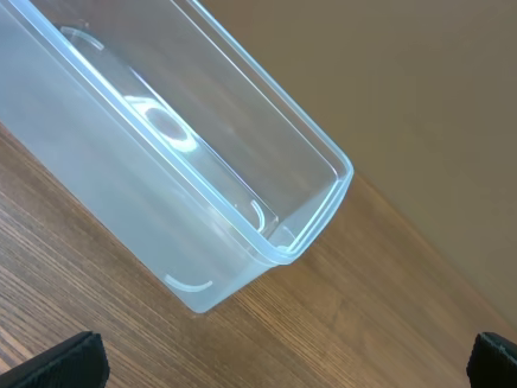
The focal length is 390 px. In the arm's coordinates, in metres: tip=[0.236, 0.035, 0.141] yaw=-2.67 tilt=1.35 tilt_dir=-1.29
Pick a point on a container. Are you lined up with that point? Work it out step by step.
Container: at (180, 185)
Going straight down, the gripper lands: below the picture
Gap right in the picture ≈ -0.020 m
Gap up in the picture ≈ 0.120 m
Picture right, in the arm's axes = (cos(yaw), sin(yaw)) = (cos(-2.67), sin(-2.67)) = (-0.891, -0.454)
Picture up, in the arm's axes = (-sin(yaw), cos(yaw)) = (0.454, -0.891)
Move = gap right × picture right + gap up × picture up = -0.020 × (-0.891, -0.454) + 0.120 × (0.454, -0.891) = (0.072, -0.098) m
New position = tip + move = (0.236, 0.035) + (0.072, -0.098) = (0.308, -0.063) m
Distance to move = √(0.072² + (-0.098)²) = 0.122 m
Lined up (within 0.02 m)? 0.122 ≥ 0.02, so no
